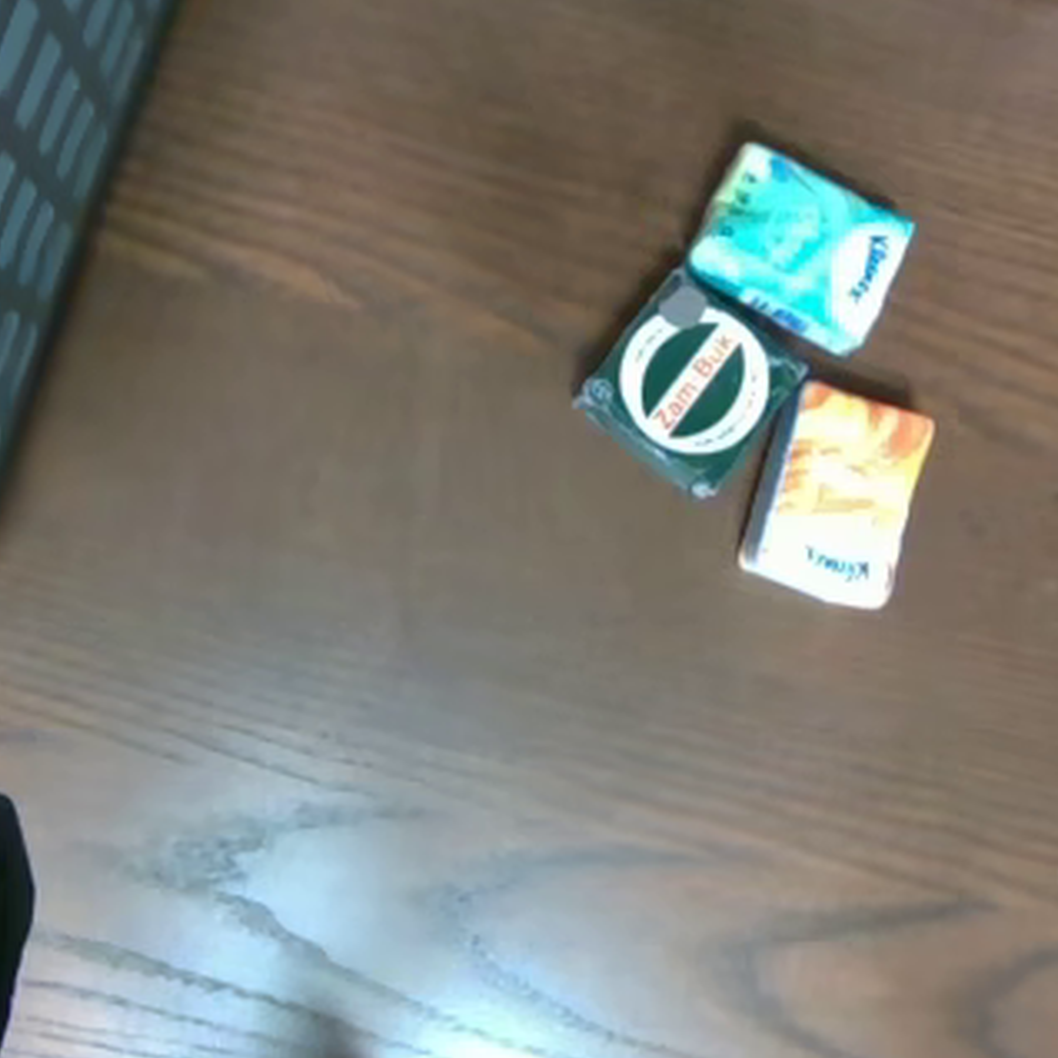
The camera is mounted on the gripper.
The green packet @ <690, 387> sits 15.8 inches from the camera.
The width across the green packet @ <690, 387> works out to 2.5 inches.
